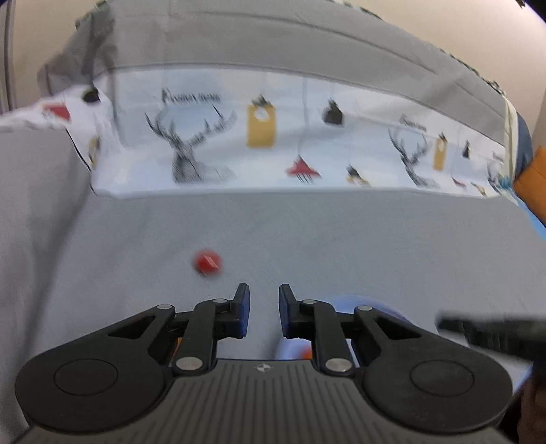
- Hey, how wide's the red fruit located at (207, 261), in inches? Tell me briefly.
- The true width of the red fruit located at (207, 261) is 1.3 inches.
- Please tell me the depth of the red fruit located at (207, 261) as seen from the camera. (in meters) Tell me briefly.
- The red fruit located at (207, 261) is at a depth of 0.311 meters.
